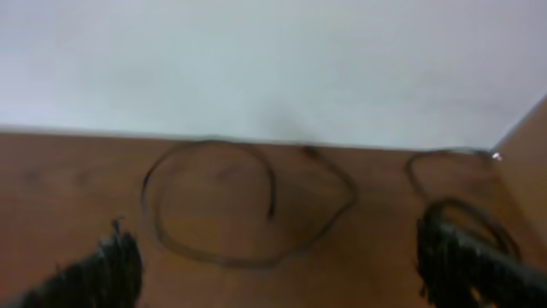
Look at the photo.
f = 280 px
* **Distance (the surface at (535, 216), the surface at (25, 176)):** 89.7 centimeters
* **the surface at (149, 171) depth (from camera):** 50.0 centimeters
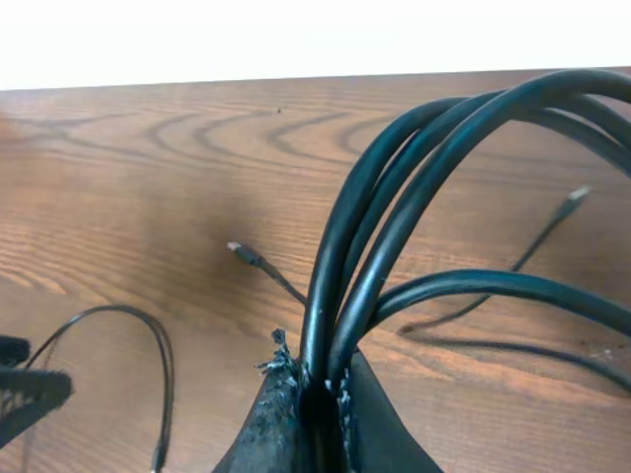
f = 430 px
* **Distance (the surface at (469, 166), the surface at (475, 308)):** 15.1 centimeters
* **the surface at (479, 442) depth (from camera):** 33.0 centimeters
